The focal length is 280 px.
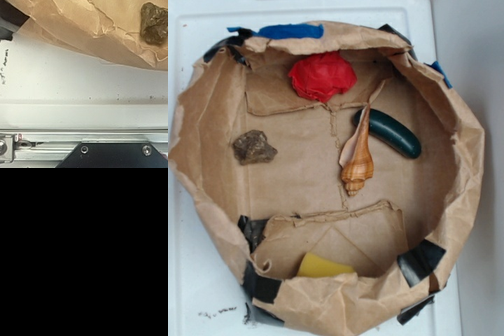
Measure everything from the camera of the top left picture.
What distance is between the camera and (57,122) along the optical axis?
289 mm

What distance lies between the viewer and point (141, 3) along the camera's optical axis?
280mm

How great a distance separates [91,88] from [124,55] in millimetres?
126

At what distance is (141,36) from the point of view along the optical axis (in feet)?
0.90

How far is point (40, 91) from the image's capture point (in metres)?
0.29

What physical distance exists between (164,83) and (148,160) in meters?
0.08

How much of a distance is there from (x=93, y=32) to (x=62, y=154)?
0.548 feet

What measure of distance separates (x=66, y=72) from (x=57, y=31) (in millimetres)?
109

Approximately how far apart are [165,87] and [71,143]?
0.376 feet

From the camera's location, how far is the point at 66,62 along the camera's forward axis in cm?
28.8

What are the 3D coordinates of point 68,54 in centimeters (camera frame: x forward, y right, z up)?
(28.8, -1.6, 3.1)

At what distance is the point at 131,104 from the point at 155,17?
0.09 metres

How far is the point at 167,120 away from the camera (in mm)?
290

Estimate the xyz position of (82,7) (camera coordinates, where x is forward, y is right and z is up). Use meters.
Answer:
(0.158, -0.001, 0.044)

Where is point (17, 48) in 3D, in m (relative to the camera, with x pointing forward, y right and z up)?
(0.288, -0.071, 0.037)

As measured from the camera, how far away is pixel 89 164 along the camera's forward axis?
0.28m

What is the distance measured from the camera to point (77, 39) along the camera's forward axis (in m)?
0.18

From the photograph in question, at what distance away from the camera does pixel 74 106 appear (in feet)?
0.95
